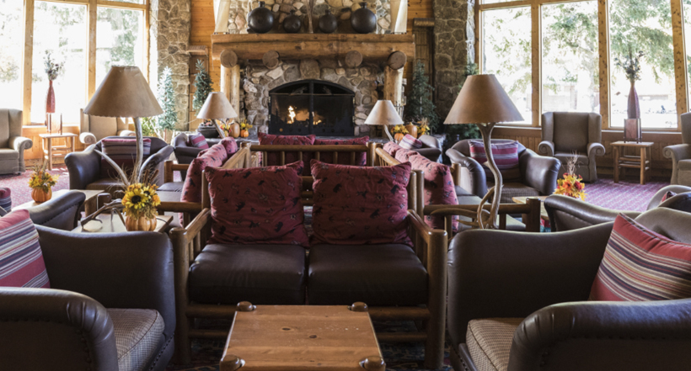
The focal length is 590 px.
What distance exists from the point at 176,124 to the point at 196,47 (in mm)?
1462

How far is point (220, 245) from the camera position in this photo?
3034mm

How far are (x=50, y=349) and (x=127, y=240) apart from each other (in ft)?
2.46

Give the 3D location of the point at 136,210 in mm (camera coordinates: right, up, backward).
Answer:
(-1045, -126, -2885)

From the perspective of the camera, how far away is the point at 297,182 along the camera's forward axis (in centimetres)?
325

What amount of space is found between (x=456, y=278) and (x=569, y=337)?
793 mm

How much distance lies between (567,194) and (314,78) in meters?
6.80

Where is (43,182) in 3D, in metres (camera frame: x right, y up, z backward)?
(-2.15, 0.02, -4.08)

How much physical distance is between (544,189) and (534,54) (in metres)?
5.55

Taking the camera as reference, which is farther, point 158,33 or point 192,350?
point 158,33

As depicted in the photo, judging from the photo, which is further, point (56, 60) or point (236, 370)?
point (56, 60)

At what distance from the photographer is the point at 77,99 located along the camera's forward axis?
10.2m

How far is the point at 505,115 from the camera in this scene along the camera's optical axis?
9.68ft

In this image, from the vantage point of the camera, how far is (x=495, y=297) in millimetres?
2253

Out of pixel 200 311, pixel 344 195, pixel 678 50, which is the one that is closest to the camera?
pixel 200 311

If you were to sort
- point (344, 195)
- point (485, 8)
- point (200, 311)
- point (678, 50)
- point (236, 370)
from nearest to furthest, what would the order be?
1. point (236, 370)
2. point (200, 311)
3. point (344, 195)
4. point (678, 50)
5. point (485, 8)

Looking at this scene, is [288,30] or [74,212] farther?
[288,30]

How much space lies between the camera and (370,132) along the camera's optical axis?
32.7ft

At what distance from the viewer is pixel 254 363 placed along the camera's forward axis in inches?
67.3

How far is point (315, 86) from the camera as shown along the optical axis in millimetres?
10111

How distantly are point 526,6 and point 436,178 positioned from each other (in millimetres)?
7983

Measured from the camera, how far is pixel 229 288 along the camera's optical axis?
262 cm

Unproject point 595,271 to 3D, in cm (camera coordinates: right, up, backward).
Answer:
(93, -32, -228)
